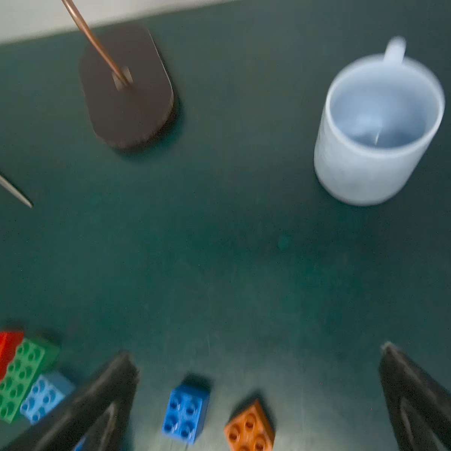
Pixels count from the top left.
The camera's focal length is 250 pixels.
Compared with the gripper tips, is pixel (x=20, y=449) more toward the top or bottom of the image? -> Pixel (x=20, y=449) is closer to the bottom edge than the gripper tips.
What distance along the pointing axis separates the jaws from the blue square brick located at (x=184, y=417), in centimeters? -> The blue square brick located at (x=184, y=417): 6.6 centimeters.
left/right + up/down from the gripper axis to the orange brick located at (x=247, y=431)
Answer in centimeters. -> The alignment correction needed for the orange brick located at (x=247, y=431) in gripper coordinates is 0.1 centimeters to the left and 16.3 centimeters down.
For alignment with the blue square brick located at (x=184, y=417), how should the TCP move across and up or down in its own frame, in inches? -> The gripper should go 2.3 inches to the left and 6.2 inches down.
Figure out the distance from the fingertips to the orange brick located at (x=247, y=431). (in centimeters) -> Distance is 17.4 centimeters.
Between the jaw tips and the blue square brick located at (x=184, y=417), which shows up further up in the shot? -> The jaw tips are further up in the shot.
